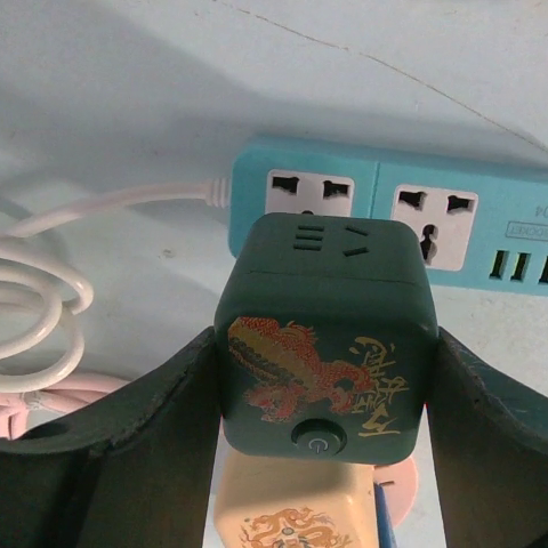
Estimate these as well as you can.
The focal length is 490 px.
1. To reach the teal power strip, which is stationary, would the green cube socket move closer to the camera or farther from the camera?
farther
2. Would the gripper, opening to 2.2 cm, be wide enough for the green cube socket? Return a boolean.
False
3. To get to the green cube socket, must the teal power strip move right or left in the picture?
left
